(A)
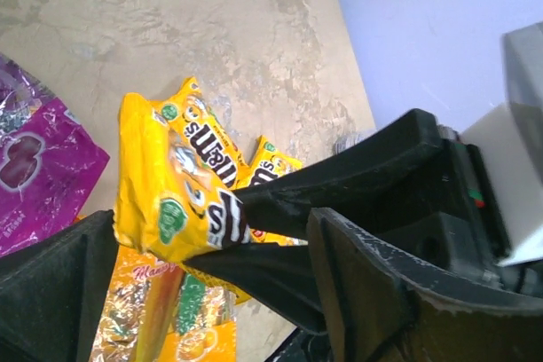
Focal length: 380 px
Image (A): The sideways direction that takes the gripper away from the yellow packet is right.
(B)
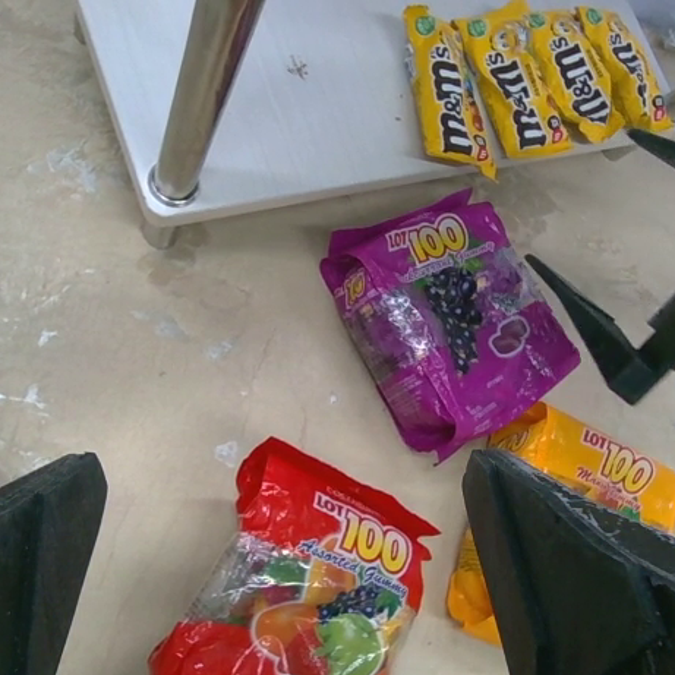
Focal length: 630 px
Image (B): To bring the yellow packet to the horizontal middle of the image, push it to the left.
